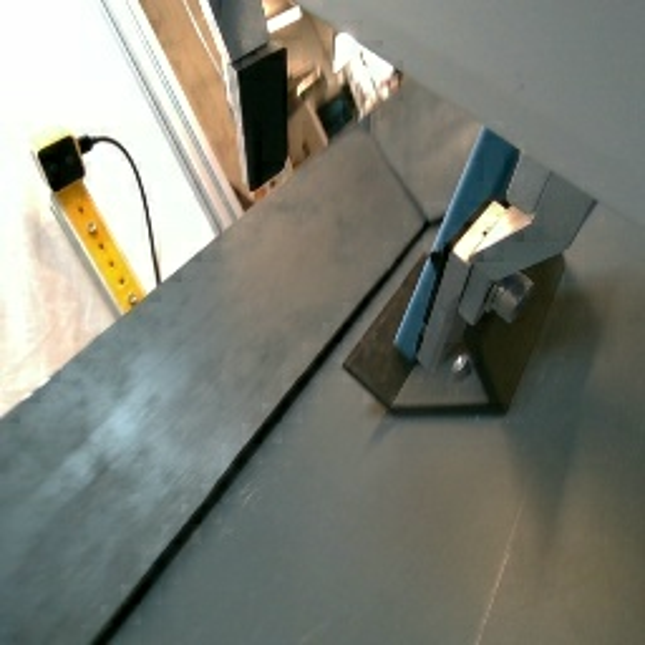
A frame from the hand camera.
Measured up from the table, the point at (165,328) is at 0.112 m.
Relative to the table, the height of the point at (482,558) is 0.000 m.
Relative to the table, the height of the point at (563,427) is 0.000 m.
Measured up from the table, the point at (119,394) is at 0.098 m.
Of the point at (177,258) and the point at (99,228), the point at (177,258) is lower.
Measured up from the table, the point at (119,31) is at 0.398 m.
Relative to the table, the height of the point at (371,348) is 0.030 m.
